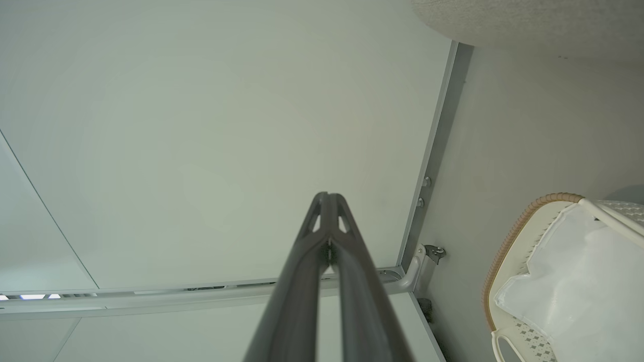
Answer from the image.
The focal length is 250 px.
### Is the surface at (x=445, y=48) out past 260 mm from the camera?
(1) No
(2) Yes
2

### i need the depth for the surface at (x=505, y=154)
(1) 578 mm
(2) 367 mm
1

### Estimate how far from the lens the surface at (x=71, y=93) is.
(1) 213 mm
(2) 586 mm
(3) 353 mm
2

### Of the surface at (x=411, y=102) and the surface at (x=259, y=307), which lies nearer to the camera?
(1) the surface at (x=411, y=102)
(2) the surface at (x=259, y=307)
1

